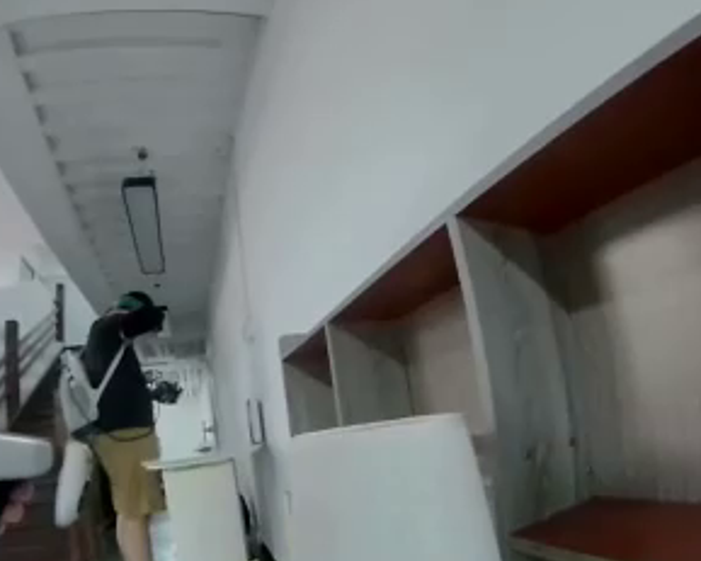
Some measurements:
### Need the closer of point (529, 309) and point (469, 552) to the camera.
point (469, 552)

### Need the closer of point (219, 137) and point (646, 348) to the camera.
point (646, 348)

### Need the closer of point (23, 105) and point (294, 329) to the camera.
point (294, 329)

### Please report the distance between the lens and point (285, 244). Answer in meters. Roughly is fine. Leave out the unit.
1.3

